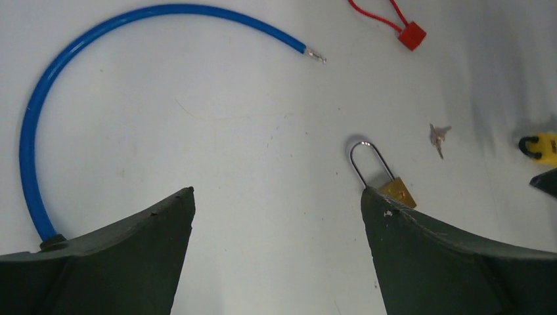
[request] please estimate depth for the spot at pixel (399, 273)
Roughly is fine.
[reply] About 10 cm.
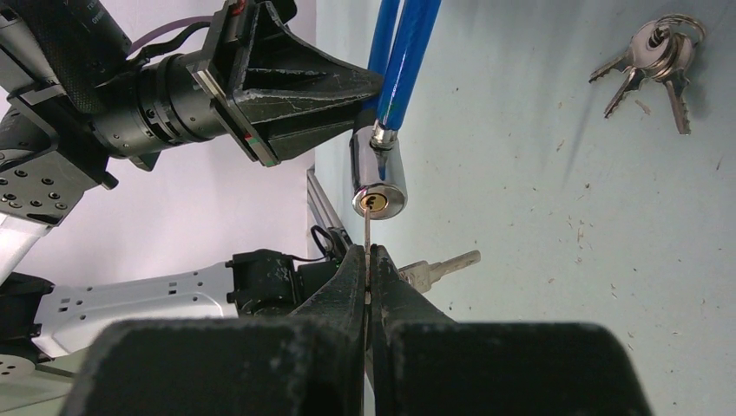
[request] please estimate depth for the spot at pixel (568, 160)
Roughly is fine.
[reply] About 16 cm.
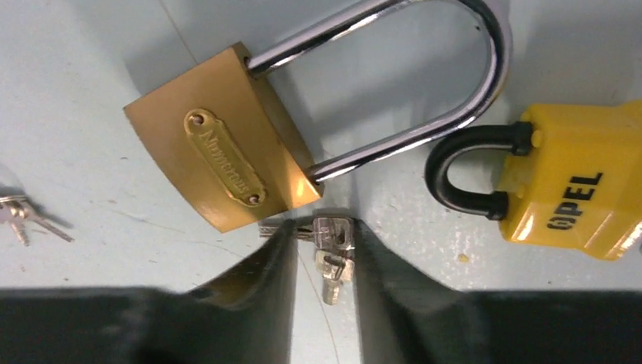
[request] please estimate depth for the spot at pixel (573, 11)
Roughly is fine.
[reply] About 10 cm.
